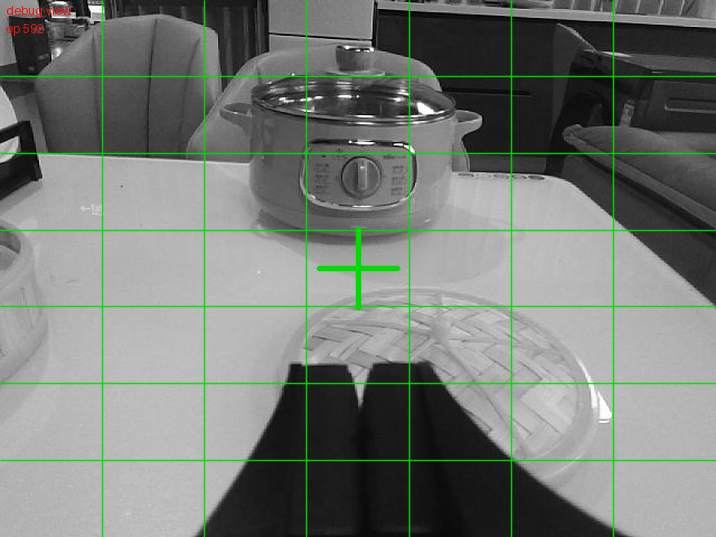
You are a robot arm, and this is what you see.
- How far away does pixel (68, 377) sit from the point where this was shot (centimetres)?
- 39.3 cm
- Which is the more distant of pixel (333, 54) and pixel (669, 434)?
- pixel (333, 54)
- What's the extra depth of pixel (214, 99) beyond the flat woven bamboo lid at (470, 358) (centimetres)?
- 96.6 cm
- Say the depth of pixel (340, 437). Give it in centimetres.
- 9.1 cm
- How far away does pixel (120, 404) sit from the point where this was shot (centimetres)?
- 37.1 cm
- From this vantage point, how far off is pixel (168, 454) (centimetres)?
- 33.4 cm
